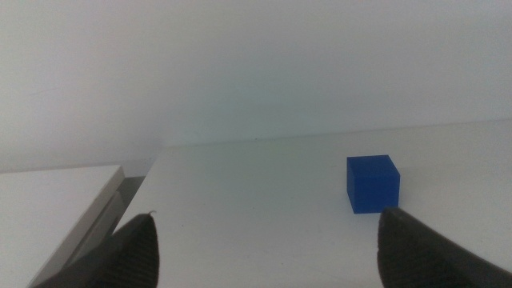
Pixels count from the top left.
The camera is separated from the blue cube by 39.8 cm.
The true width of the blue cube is 5.8 cm.
